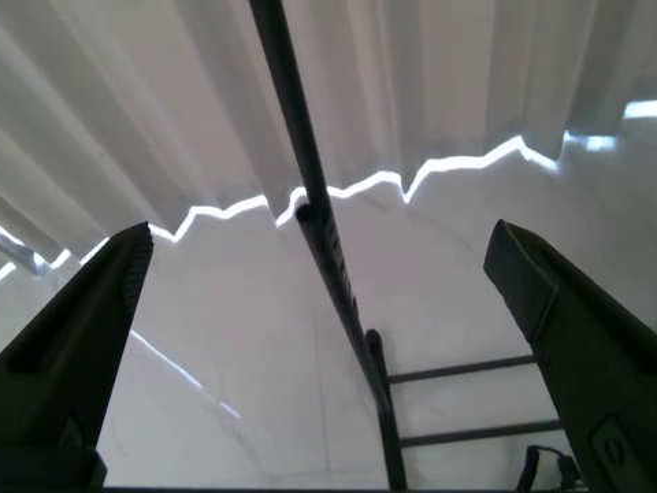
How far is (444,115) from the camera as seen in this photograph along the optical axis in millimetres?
1299

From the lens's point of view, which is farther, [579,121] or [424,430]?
[579,121]

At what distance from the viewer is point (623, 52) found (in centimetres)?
118.4

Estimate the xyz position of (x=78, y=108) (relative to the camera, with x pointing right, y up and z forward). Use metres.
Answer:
(-0.620, 0.343, 1.044)

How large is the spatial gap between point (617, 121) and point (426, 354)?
2.838 feet

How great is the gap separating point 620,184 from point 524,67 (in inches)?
16.03

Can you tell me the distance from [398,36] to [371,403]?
2.788 feet

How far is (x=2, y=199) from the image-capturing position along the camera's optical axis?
47.70 inches

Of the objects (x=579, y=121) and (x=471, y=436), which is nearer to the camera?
(x=471, y=436)

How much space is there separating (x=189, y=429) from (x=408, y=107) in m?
1.016

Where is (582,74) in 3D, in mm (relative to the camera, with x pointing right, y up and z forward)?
(663, 452, 1231)

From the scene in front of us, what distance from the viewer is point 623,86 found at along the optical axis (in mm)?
1251

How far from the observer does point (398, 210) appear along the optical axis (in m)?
1.347

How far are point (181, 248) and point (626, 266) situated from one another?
4.015 feet

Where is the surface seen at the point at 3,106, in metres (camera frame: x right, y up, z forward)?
(-0.784, 0.340, 0.994)

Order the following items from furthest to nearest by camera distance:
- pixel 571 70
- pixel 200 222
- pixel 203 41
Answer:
pixel 200 222
pixel 571 70
pixel 203 41

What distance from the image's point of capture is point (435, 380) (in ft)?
3.501

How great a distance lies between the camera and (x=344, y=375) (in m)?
1.107

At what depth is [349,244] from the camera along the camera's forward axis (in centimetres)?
130.8

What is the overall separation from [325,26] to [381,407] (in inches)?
33.24

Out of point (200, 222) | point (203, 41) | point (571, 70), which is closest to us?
point (203, 41)

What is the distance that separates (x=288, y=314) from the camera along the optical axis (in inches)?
48.25

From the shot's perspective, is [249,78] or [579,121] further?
[579,121]
